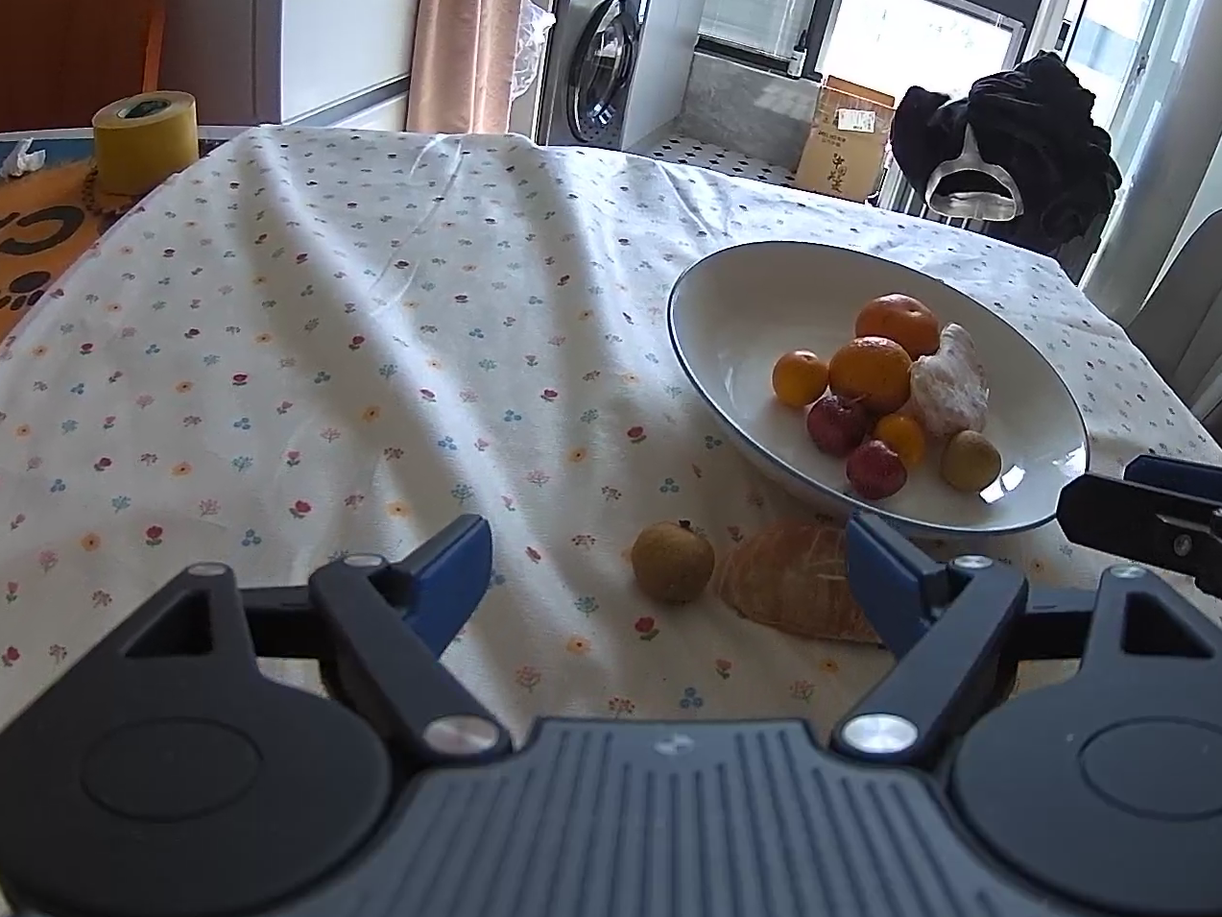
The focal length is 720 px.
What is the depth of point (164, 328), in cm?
27.4
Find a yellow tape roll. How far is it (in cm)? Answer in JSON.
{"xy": [144, 141], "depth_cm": 36.1}
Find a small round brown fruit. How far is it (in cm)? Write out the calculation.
Position in the image: (672, 562)
Endpoints: (630, 563), (715, 563)
Span in pixels = 715 − 630 = 85 px
Physical span ≈ 2.8 cm
Depth = focal length × physical span ÷ span in pixels = 720 × 2.8 ÷ 85 = 23.7 cm
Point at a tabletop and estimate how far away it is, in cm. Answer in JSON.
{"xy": [296, 341], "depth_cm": 29.2}
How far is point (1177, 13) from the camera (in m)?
1.137
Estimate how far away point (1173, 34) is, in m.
1.158
